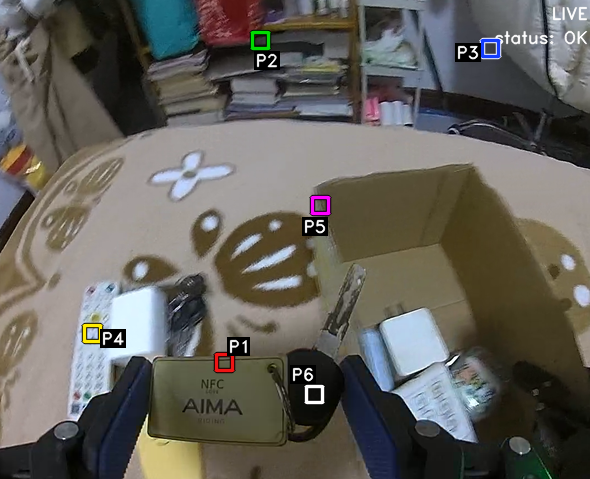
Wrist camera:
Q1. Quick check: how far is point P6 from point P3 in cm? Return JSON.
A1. {"answer_cm": 152.3}

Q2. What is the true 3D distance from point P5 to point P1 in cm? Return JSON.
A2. {"answer_cm": 15.0}

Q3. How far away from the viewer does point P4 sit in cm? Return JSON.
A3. {"answer_cm": 27.4}

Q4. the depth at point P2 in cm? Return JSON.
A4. {"answer_cm": 97.0}

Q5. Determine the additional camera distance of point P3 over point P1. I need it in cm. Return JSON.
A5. {"answer_cm": 96.2}

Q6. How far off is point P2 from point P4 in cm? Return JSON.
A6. {"answer_cm": 101.9}

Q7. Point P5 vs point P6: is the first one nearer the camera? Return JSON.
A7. {"answer": false}

